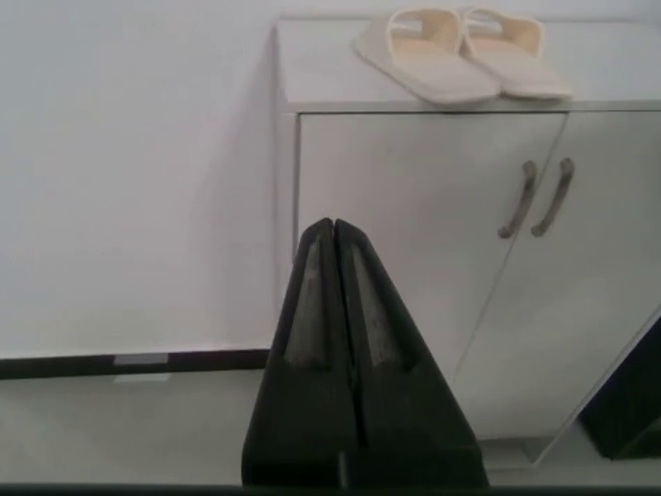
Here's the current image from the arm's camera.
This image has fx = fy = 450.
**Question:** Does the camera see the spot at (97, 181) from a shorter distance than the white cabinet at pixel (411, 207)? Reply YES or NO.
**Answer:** NO

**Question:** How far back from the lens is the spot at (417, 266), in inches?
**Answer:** 15.6 inches

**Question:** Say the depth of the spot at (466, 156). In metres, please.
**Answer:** 0.329 metres

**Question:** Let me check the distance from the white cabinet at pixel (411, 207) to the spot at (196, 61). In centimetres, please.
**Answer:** 27.6 centimetres

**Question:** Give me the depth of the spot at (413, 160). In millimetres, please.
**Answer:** 325 millimetres

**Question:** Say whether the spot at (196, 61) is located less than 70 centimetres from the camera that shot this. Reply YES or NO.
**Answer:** YES

